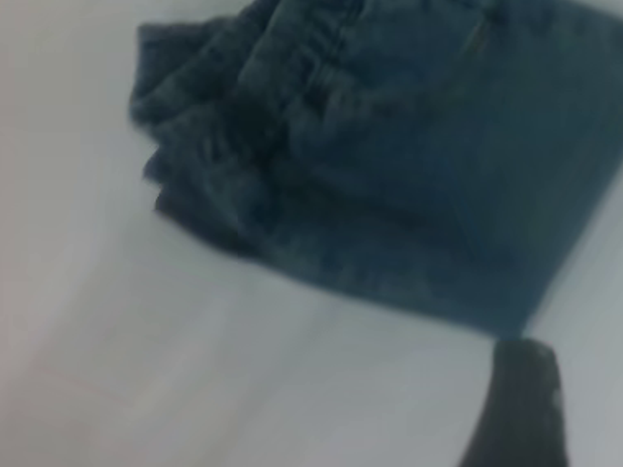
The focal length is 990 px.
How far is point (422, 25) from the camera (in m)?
0.60
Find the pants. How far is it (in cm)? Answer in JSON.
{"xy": [415, 148], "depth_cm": 57.6}
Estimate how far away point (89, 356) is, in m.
0.64
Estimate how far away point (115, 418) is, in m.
0.63
